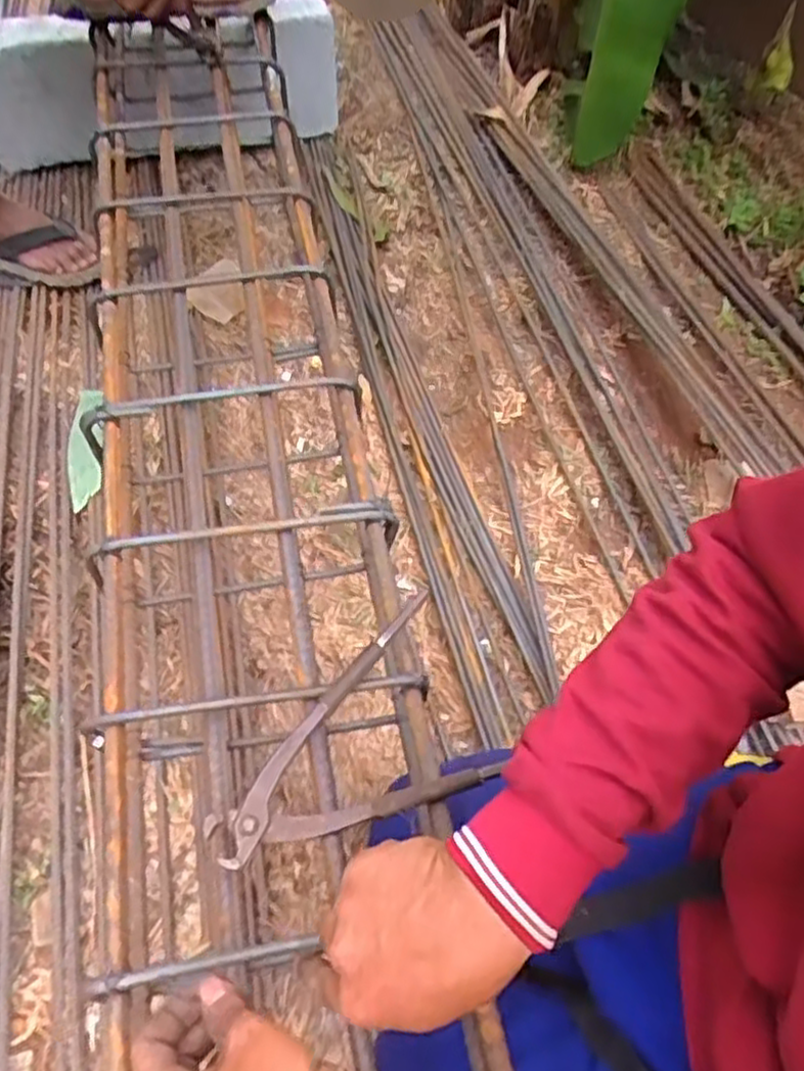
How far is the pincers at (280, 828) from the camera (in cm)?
49.2
